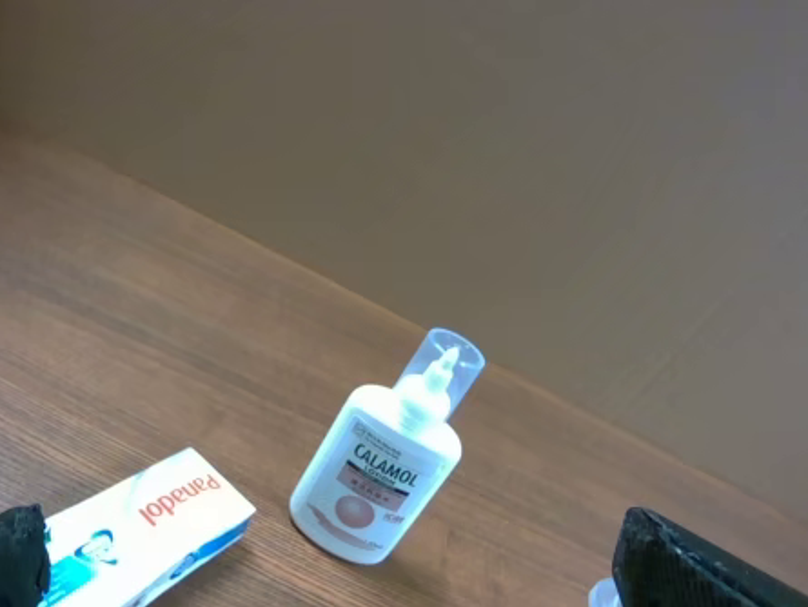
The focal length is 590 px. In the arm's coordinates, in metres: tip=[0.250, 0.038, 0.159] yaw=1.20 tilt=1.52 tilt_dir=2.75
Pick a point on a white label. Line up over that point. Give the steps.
White label: pixel (389, 467)
Where the gripper would land: below the picture
Offset right in the picture ≈ 0.075 m
Offset up in the picture ≈ 0.152 m
Picture right, in the arm's axes = (cos(yaw), sin(yaw)) = (cos(1.20), sin(1.20)) = (0.362, 0.932)
Picture up, in the arm's axes = (-sin(yaw), cos(yaw)) = (-0.932, 0.362)
Move = offset right · picture right + offset up · picture up = 0.075 · (0.362, 0.932) + 0.152 · (-0.932, 0.362) = (-0.115, 0.125) m
Target = tip + move = (0.250, 0.038) + (-0.115, 0.125) = (0.135, 0.163) m
Length of the move = √((-0.115)² + 0.125²) = 0.170 m
Lined up to begin with (within 0.02 m)? 0.170 ≥ 0.02, so no
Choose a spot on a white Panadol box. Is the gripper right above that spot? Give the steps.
White Panadol box: pixel (144, 538)
Where the gripper would land: below the picture
Offset right in the picture ≈ -0.022 m
Offset up in the picture ≈ 0.106 m
Picture right, in the arm's axes = (cos(yaw), sin(yaw)) = (cos(1.20), sin(1.20)) = (0.362, 0.932)
Picture up, in the arm's axes = (-sin(yaw), cos(yaw)) = (-0.932, 0.362)
Move = offset right · picture right + offset up · picture up = -0.022 · (0.362, 0.932) + 0.106 · (-0.932, 0.362) = (-0.107, 0.018) m
Target = tip + move = (0.250, 0.038) + (-0.107, 0.018) = (0.143, 0.056) m
Length of the move = √((-0.107)² + 0.018²) = 0.109 m
Lined up (within 0.02 m)? 0.109 ≥ 0.02, so no
